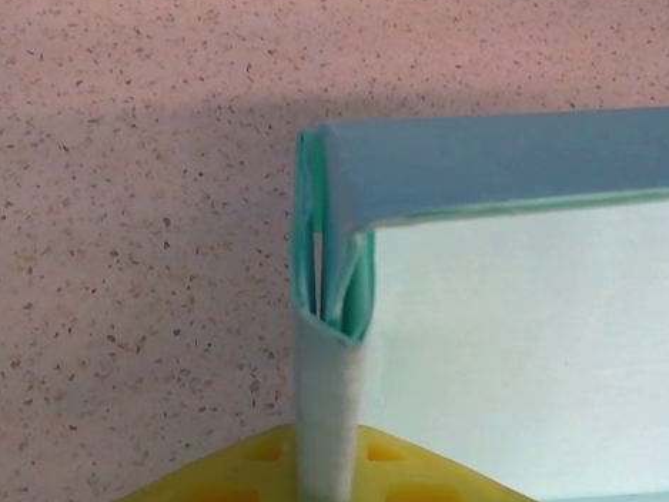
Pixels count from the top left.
> i need the depth for pixel <56, 19>
about 28.9 centimeters
> Figure out whether pixel <164, 33> or pixel <427, 298> is nearer the camera.
pixel <427, 298>
> Estimate the distance from the camera to pixel <284, 391>.
about 22.4 centimeters
> depth from camera for pixel <146, 183>
about 25.5 centimeters
> Determine the distance from pixel <427, 298> to pixel <56, 19>.
about 27.1 centimeters
> Tell me how far it is between pixel <278, 330> and pixel <146, 183>.
about 9.3 centimeters
> Which is closer to the camera if you compare pixel <615, 34> and pixel <278, 330>?
pixel <278, 330>
